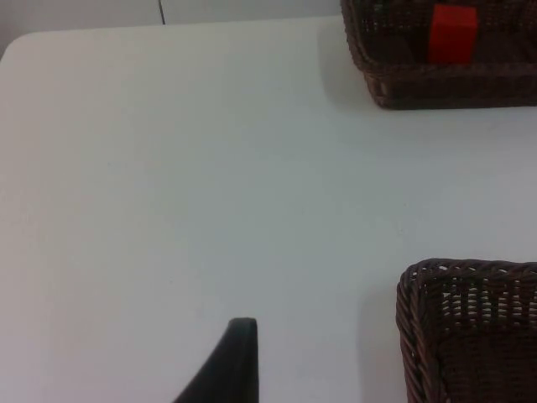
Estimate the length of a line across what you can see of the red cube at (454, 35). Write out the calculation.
Actual span ≈ 5.1 cm
Opposite edges: (430, 33), (475, 37)
Span in the image = √((475 - 430)² + (37 - 33)²) = 45 px
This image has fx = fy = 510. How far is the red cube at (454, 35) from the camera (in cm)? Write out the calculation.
Depth = focal length × actual span / span in the image = 510 × 5.1 / 45 = 57.8 cm
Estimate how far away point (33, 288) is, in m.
0.46
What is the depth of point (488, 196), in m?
0.52
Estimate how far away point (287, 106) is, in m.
0.62
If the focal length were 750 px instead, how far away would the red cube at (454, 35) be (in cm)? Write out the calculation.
Depth = focal length × actual span / span in the image = 750 × 5.1 / 45 = 85.0 cm
